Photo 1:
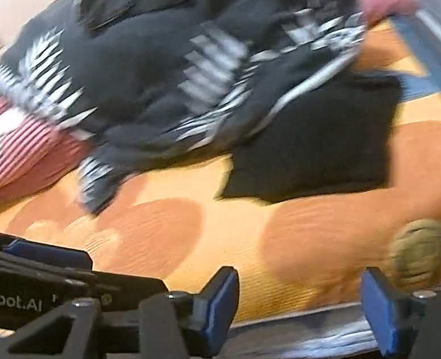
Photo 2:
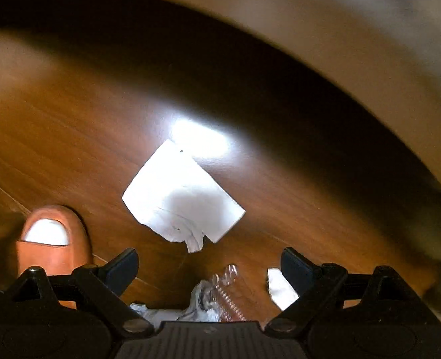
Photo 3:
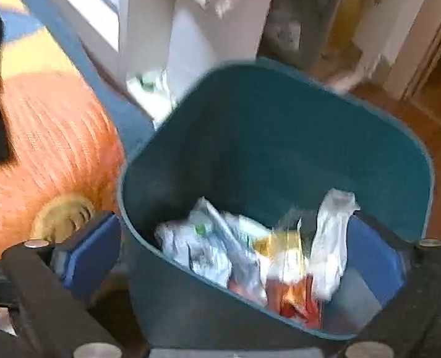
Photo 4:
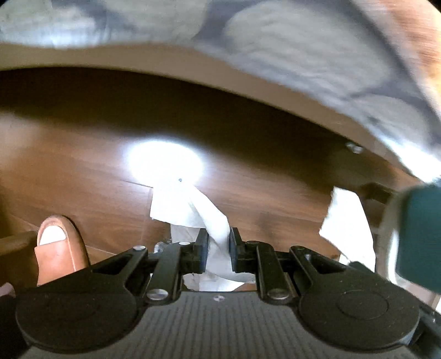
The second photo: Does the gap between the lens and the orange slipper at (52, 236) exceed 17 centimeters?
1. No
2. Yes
2
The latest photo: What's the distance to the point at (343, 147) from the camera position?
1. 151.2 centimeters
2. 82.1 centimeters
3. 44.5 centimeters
3
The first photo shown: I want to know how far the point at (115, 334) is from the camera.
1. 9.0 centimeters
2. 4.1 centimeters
1
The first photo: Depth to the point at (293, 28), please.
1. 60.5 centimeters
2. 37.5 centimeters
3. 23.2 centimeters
1
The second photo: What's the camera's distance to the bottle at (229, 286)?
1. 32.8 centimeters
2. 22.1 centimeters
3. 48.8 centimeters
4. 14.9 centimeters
1
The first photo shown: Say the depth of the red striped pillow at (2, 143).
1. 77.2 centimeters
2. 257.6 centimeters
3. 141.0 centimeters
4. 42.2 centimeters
1
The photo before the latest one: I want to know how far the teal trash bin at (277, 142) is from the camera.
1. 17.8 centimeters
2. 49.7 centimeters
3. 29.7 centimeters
2
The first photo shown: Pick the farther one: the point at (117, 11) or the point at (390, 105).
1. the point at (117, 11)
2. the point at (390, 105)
1
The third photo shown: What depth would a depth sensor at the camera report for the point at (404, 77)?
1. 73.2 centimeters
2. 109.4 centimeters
2
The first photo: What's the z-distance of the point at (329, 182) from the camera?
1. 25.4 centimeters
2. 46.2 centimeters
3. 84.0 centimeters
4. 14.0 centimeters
2
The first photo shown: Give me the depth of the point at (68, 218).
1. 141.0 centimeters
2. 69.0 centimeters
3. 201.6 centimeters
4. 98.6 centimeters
2
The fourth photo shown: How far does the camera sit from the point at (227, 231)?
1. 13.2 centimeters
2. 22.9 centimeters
1
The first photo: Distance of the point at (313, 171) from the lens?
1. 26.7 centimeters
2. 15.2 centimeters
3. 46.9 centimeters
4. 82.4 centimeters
3
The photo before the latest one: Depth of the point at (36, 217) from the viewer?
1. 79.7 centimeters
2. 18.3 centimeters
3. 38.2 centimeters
3
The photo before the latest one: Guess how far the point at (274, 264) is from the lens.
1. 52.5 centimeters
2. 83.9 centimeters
1
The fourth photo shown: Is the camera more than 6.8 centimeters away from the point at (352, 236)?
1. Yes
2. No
1
